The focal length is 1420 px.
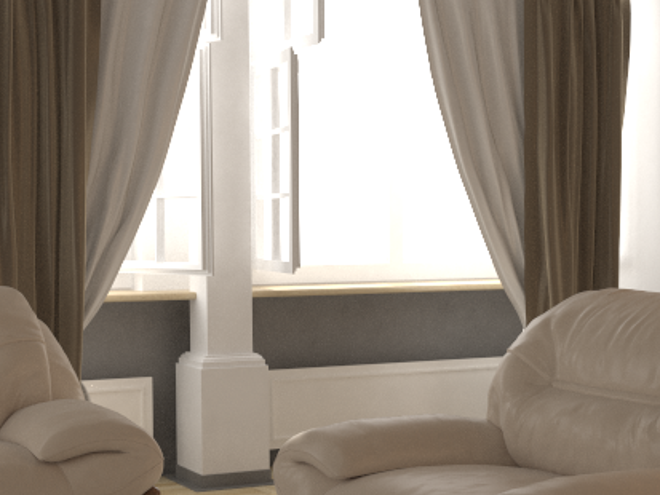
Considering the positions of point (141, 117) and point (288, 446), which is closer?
point (288, 446)

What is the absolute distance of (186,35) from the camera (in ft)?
17.5

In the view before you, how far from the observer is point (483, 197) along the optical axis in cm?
595

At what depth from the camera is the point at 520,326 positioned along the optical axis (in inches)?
272

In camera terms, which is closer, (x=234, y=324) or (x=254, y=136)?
(x=234, y=324)

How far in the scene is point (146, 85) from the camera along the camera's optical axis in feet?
17.3

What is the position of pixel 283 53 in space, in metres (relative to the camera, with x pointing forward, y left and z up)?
(5.83, 0.19, 0.79)

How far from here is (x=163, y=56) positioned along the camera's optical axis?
5365mm

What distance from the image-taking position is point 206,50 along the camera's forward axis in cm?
559

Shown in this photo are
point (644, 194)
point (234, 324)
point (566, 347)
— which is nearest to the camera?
point (566, 347)

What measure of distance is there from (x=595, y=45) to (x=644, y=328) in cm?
292

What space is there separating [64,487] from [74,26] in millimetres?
1960

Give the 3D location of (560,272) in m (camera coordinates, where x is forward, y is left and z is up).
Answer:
(5.97, -0.97, -0.11)

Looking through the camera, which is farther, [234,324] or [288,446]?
[234,324]

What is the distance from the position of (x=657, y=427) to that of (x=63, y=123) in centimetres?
272

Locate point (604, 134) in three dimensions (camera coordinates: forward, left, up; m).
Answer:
(6.14, -1.18, 0.48)

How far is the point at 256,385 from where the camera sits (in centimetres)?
584

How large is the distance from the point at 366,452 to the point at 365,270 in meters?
3.16

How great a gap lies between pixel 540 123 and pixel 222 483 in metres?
2.00

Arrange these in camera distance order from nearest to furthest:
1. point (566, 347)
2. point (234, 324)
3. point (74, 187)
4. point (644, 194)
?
point (566, 347) < point (74, 187) < point (234, 324) < point (644, 194)

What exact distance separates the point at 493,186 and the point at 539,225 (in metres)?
0.26

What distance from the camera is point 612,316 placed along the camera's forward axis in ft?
11.7

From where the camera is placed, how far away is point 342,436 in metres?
3.57
